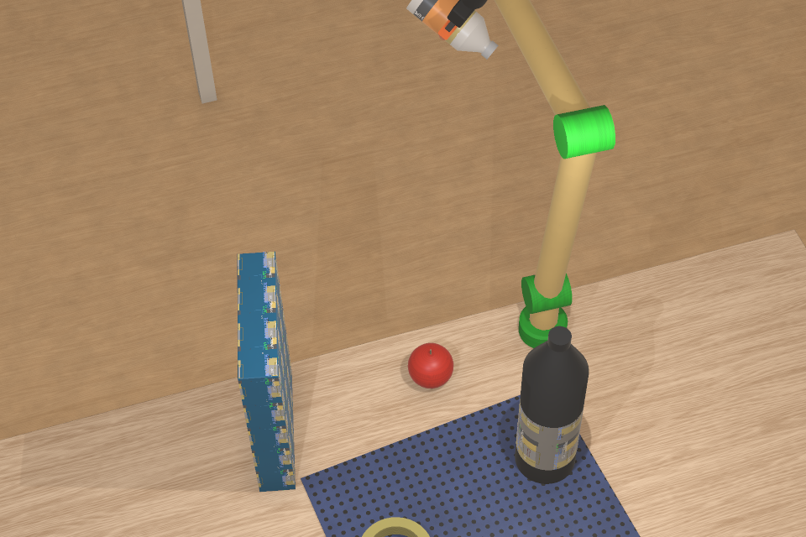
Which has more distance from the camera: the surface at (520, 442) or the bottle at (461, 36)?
The bottle at (461, 36).
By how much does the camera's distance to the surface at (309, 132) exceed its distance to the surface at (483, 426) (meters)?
1.54 m.
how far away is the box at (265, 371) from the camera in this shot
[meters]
1.85 m.
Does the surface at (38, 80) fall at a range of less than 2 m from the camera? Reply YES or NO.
NO.
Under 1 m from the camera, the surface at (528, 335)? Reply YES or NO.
NO.
